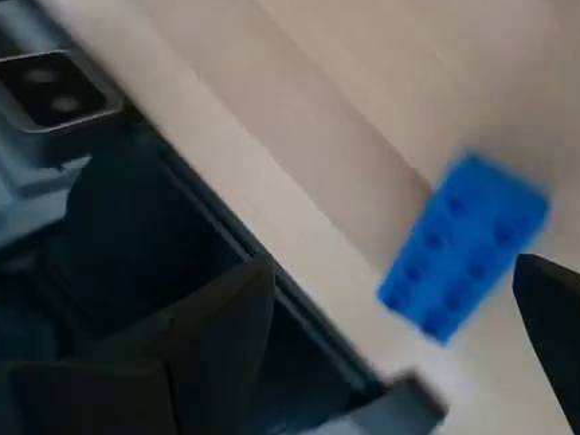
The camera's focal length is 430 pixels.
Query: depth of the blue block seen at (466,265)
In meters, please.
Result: 0.148 m
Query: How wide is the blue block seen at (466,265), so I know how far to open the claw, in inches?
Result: 1.3 in
